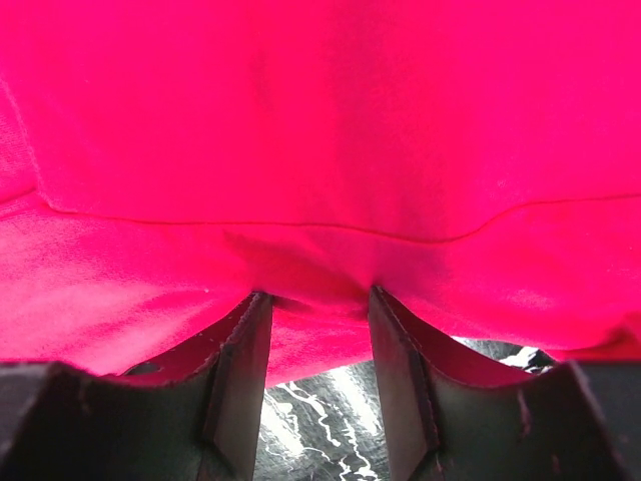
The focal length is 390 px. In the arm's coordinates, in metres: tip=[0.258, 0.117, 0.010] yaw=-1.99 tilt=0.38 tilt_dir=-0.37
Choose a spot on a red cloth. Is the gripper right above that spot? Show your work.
Red cloth: pixel (203, 152)
Spot straight below the gripper: (320, 293)
Gap right in the image ~ -0.038 m
Gap up in the image ~ 0.053 m
Image right, in the arm's axes = (cos(yaw), sin(yaw)) = (cos(-1.99), sin(-1.99)) = (-0.407, -0.913)
Image up, in the arm's axes = (-sin(yaw), cos(yaw)) = (0.913, -0.407)
Move = gap right * image right + gap up * image up = -0.038 * (-0.407, -0.913) + 0.053 * (0.913, -0.407) = (0.064, 0.013) m
Target = tip + move = (0.258, 0.117) + (0.064, 0.013) = (0.322, 0.130) m
Length of the move = sqrt(0.064**2 + 0.013**2) = 0.065 m
Lined up (within 0.02 m)? 0.065 >= 0.02, so no
